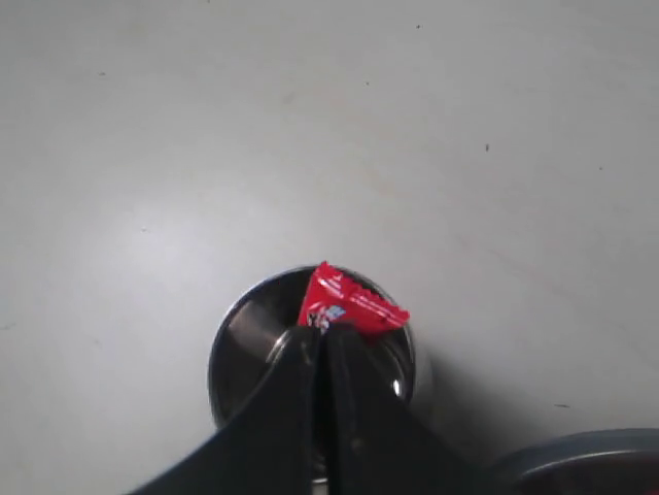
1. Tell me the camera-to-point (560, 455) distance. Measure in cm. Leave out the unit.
16.7
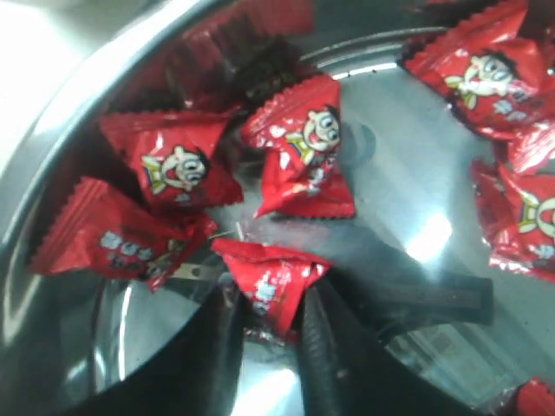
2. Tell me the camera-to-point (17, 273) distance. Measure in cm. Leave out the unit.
10.0
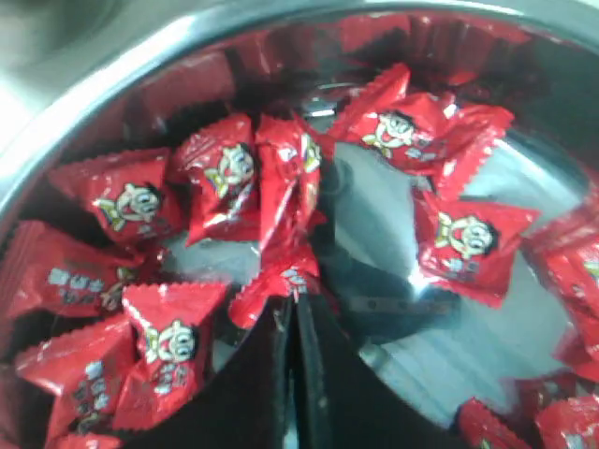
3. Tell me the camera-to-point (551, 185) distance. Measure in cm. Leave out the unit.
14.0
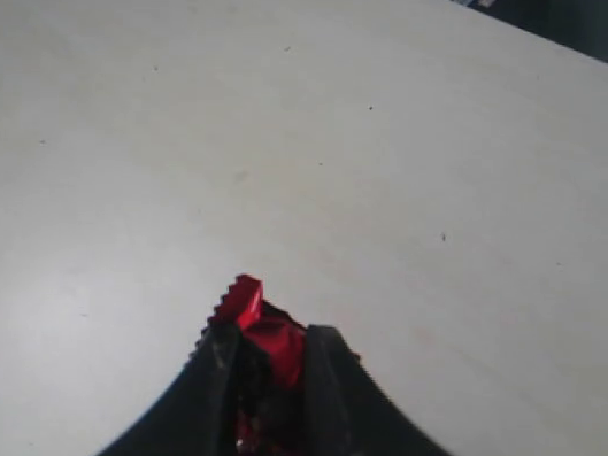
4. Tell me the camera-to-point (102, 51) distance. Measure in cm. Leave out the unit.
40.8
